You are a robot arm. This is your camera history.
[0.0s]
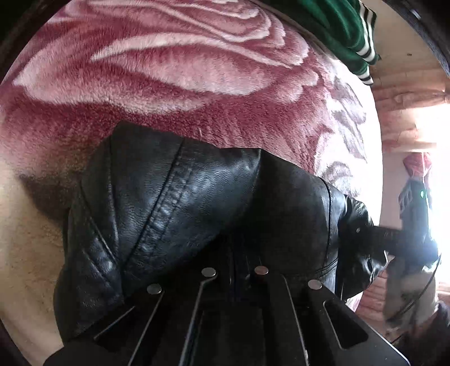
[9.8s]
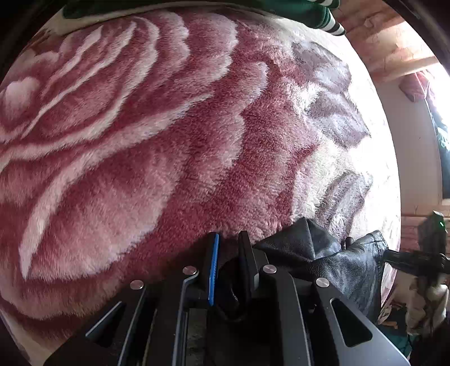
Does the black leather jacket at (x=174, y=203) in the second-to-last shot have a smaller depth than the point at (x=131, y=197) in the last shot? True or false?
true
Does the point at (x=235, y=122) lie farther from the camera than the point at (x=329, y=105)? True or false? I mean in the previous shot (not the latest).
false
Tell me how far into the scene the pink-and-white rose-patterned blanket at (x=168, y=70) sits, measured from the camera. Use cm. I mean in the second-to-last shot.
around 10.7 centimetres
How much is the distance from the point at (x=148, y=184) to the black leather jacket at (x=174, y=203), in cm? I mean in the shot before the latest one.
around 1.5 centimetres
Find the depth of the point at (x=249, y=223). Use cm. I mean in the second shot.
around 12.8 centimetres
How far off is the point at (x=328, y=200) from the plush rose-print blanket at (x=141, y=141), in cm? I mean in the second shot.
around 18.9 centimetres
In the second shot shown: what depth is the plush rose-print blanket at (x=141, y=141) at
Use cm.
around 10.7 centimetres
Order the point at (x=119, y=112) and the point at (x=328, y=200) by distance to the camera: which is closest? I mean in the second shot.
the point at (x=119, y=112)
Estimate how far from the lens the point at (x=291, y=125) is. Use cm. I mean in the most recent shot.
around 15.4 centimetres
